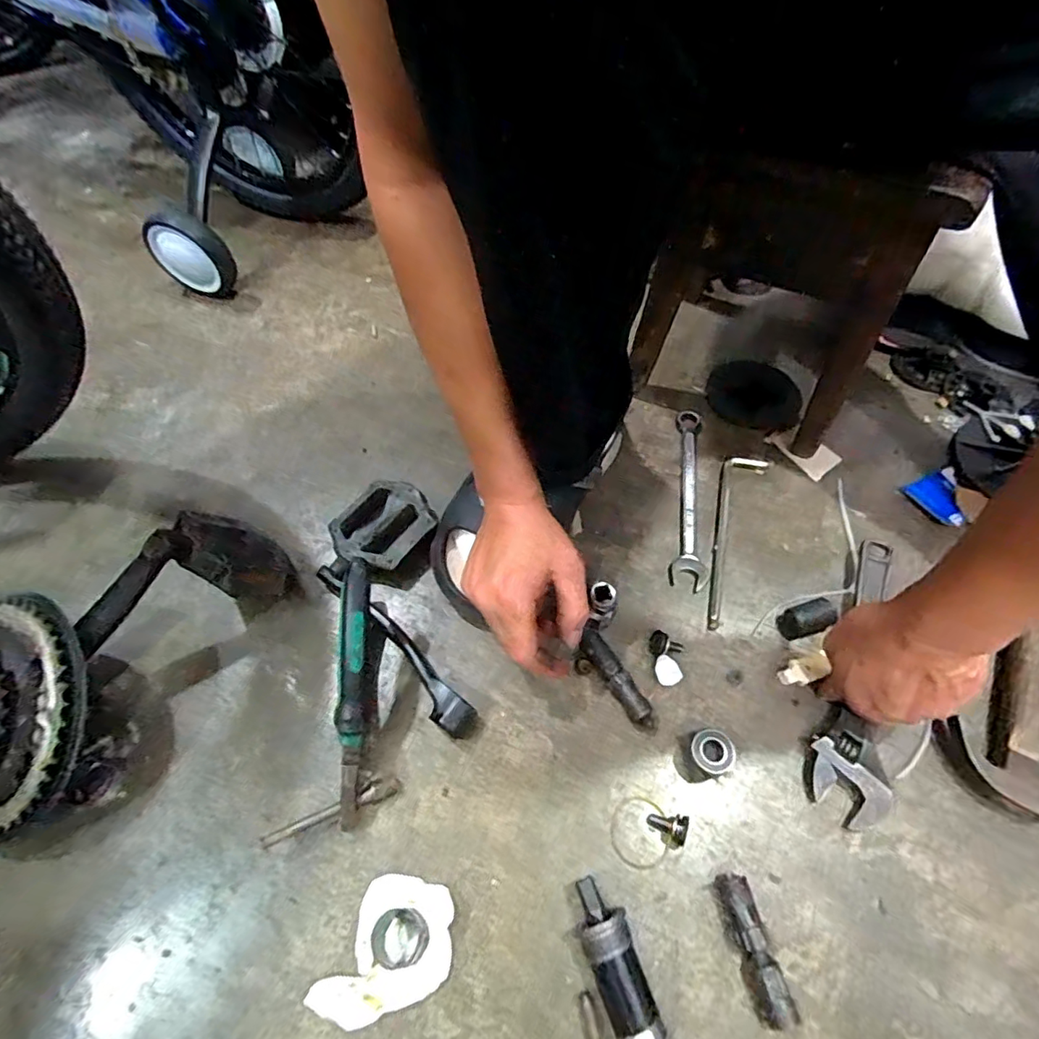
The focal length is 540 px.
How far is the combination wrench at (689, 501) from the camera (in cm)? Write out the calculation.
Edge pixels: (693, 411), (693, 591)
Real size parallel to the image plane ≈ 18.4 cm
Size in pixels = 591 − 411 = 180 px
Depth = focal length × real size / size in pixels = 540 × 18.4 / 180 = 55.2 cm
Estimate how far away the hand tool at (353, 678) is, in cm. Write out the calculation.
Edge pixels: (353, 560), (349, 830)
Real size parallel to the image plane ≈ 20.5 cm
Size in pixels = √((353 − 349)² + (830 − 560)²) = 270 px
Depth = focal length × real size / size in pixels = 540 × 20.5 / 270 = 41.0 cm
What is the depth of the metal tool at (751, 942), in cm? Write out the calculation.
Edge pixels: (723, 873), (785, 1031)
Real size parallel to the image plane ≈ 11.2 cm
Size in pixels = √((785 − 723)² + (1031 − 873)²) = 170 px
Depth = focal length × real size / size in pixels = 540 × 11.2 / 170 = 35.6 cm
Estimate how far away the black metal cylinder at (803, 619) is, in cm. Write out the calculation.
Edge pixels: (777, 630), (837, 607)
Real size parallel to the image plane ≈ 5.7 cm
Size in pixels = √((837 − 777)² + (630 − 607)²) = 64 px
Depth = focal length × real size / size in pixels = 540 × 5.7 / 64 = 48.1 cm
